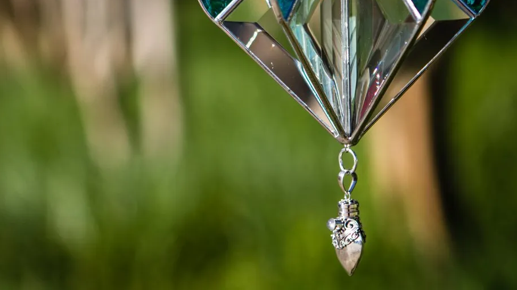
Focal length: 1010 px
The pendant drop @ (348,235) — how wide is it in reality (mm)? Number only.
14
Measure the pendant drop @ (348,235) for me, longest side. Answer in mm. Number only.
33
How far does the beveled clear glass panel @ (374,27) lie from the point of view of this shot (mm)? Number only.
441
